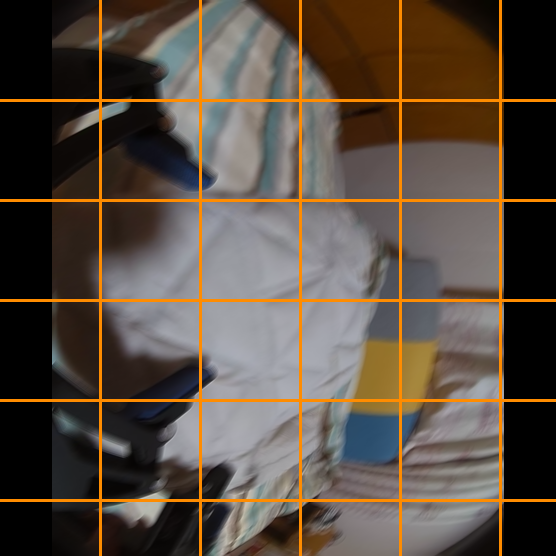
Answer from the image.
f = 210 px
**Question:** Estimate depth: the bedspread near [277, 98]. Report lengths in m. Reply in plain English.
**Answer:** The camera is 0.292 metres from the bedspread near [277, 98].

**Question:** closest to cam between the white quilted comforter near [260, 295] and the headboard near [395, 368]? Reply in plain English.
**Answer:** Looks like the white quilted comforter.

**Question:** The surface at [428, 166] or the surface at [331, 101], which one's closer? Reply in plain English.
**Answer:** The surface at [331, 101] is closest.

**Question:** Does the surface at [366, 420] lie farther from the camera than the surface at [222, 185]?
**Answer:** yep

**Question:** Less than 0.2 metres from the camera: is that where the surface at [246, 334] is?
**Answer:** yep

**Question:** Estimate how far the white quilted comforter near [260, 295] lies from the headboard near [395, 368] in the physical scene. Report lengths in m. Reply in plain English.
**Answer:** That's roughly 0.976 metres.

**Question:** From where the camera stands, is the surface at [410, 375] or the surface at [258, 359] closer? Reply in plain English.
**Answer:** The surface at [258, 359] is in front.

